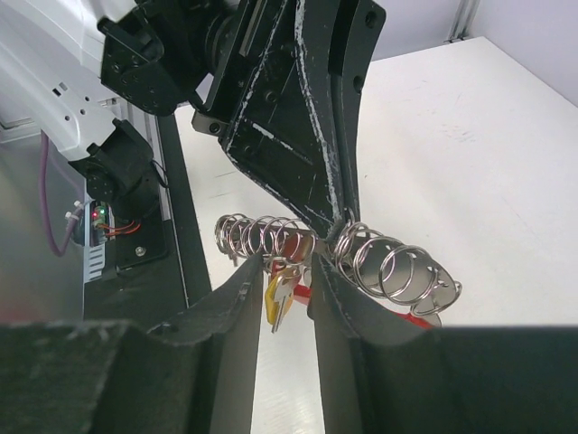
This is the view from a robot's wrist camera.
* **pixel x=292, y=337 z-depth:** 422 mm
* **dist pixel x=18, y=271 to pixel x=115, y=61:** 396 mm
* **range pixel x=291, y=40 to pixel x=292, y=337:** 339 mm
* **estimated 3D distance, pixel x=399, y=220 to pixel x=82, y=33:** 427 mm
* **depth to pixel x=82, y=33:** 254 mm
